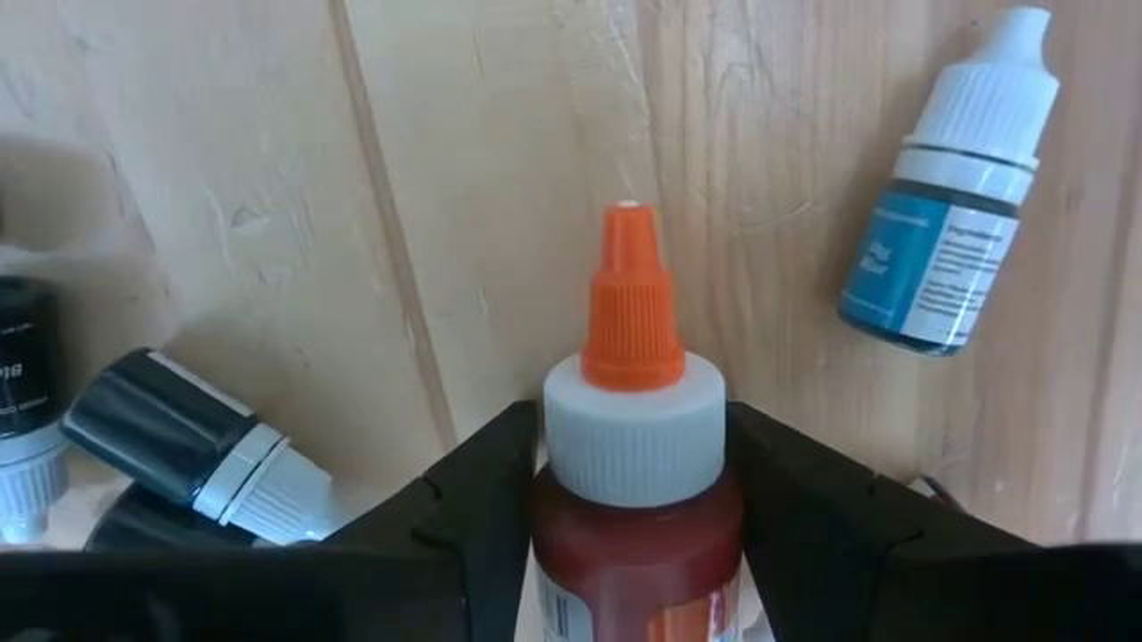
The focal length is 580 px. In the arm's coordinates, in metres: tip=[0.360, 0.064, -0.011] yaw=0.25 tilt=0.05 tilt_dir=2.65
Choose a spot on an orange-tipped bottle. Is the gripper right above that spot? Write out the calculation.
Orange-tipped bottle: pixel (636, 532)
Spot straight below the gripper: (628, 423)
Gap right in the image ~ 0.000 m
Gap up in the image ~ -0.002 m
Image right, in the arm's axes = (cos(yaw), sin(yaw)) = (cos(0.25), sin(0.25)) = (0.969, 0.247)
Image up, in the arm's axes = (-sin(yaw), cos(yaw)) = (-0.247, 0.969)
Move = gap right * image right + gap up * image up = 0.000 * (0.969, 0.247) + (-0.002) * (-0.247, 0.969) = (0.000, -0.002) m
Target = tip + move = (0.360, 0.064) + (0.000, -0.002) = (0.360, 0.062) m
Length of the move = sqrt(0.000**2 + (-0.002)**2) = 0.002 m
Lined up (within 0.02 m)? 0.002 < 0.02, so yes
